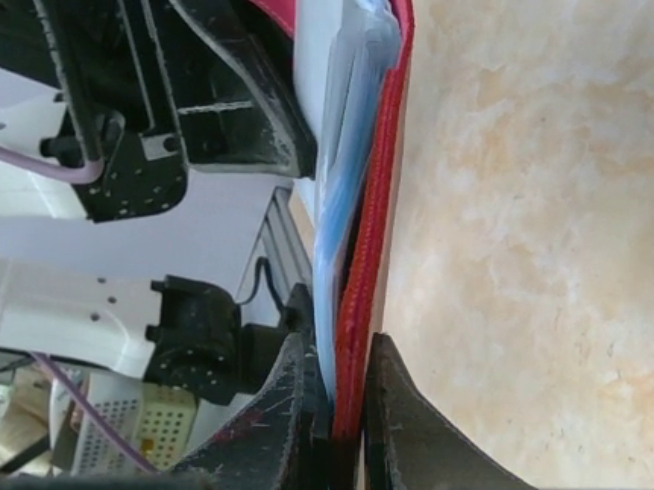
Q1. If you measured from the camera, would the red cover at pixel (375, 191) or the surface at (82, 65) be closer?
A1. red cover at pixel (375, 191)

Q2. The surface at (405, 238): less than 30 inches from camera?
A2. yes

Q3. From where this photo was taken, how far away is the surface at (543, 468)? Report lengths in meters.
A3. 0.304

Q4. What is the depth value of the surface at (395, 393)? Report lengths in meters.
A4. 0.102

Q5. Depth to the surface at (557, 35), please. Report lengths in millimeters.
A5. 365

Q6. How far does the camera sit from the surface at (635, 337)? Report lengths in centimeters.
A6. 26.9

